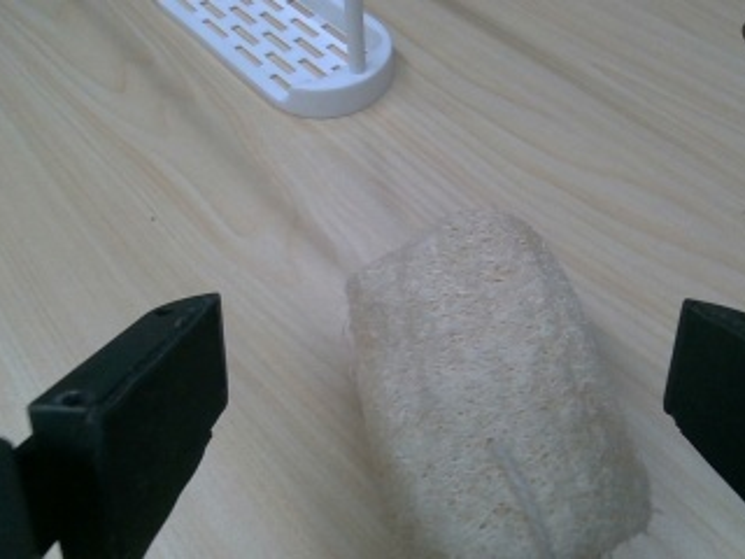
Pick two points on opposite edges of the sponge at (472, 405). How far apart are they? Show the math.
Real span ~ 5.6 cm
Endpoints: (371, 442), (596, 360)
Span in pixels = sqrt((596 - 371)**2 + (442 - 360)**2) = 239 px
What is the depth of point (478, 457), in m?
0.10
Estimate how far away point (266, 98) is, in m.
0.24
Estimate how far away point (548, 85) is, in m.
0.25
